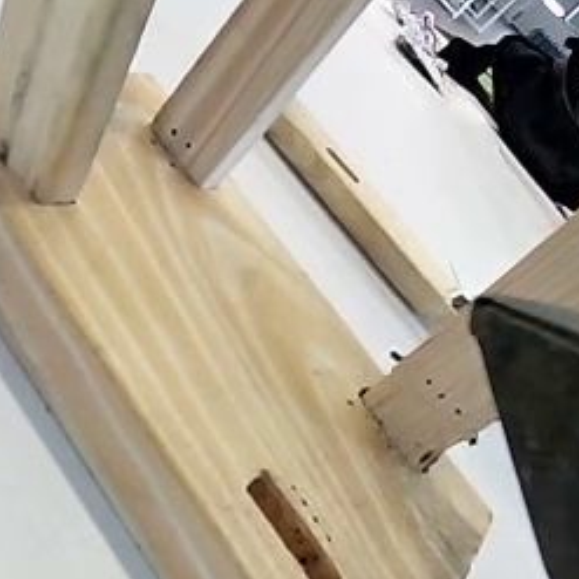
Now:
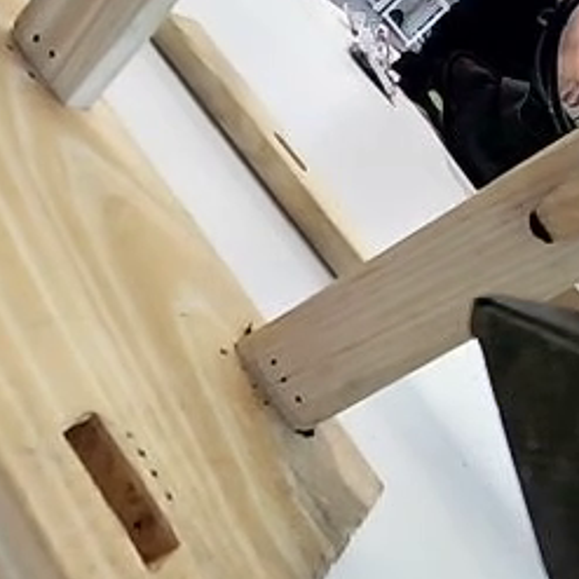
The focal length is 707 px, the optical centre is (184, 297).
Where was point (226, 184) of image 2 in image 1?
[273, 201]
